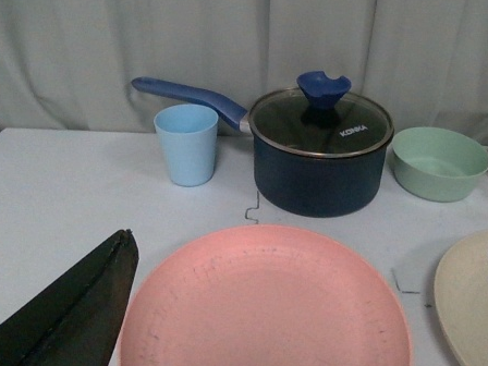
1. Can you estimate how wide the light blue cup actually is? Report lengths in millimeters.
65
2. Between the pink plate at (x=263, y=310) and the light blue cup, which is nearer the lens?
pink plate
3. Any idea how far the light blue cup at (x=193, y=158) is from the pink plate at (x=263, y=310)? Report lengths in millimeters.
205
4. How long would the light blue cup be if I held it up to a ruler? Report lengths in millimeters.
104
